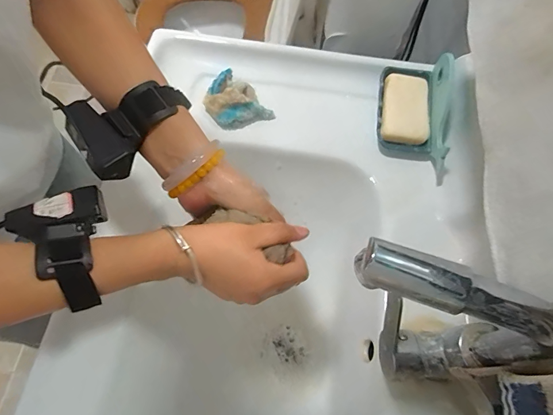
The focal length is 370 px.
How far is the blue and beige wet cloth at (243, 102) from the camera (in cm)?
51.8
